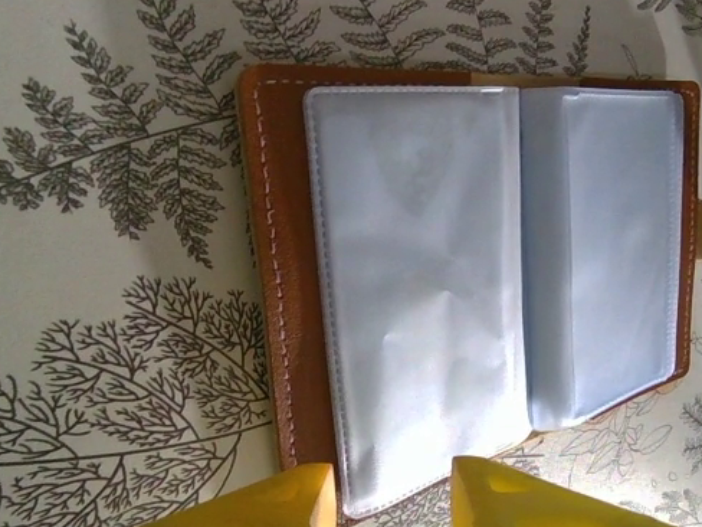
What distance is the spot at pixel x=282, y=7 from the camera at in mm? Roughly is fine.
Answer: 117
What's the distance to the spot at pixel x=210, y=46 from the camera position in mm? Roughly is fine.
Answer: 111
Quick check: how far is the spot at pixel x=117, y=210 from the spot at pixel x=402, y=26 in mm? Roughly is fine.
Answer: 76
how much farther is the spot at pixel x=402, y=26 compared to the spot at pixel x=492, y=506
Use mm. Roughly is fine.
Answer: 60
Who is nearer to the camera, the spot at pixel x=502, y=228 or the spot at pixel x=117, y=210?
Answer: spot at pixel x=117, y=210
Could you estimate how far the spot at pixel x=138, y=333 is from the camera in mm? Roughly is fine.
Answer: 109
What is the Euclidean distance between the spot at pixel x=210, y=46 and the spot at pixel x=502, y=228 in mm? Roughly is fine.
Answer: 78
